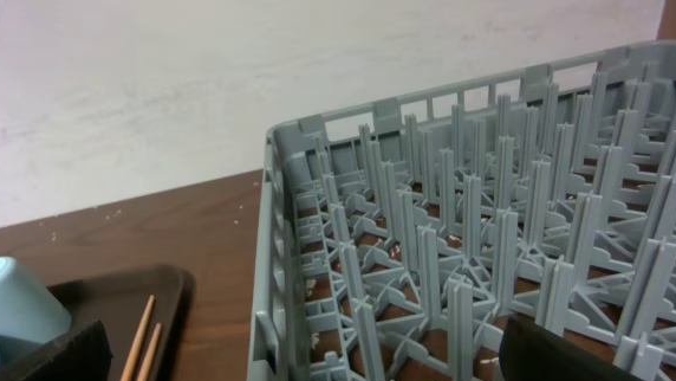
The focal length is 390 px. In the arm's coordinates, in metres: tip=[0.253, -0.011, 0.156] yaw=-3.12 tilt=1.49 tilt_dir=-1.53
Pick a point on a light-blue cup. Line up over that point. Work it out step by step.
Light-blue cup: at (4, 305)
Spot straight below the gripper: below the image
Gap right in the image: about -0.288 m
Gap up in the image: about 0.177 m
Image right, in the arm's axes = (cos(yaw), sin(yaw)) = (cos(-3.12), sin(-3.12)) = (-1.000, -0.022)
Image up, in the arm's axes = (-sin(yaw), cos(yaw)) = (0.022, -1.000)
Move = gap right * image right + gap up * image up = -0.288 * (-1.000, -0.022) + 0.177 * (0.022, -1.000) = (0.292, -0.171) m
Target = tip + move = (0.253, -0.011) + (0.292, -0.171) = (0.545, -0.182) m
Length of the move = sqrt(0.292^2 + (-0.171)^2) = 0.338 m
Lined up before the move (within 0.02 m)? 0.338 >= 0.02, so no
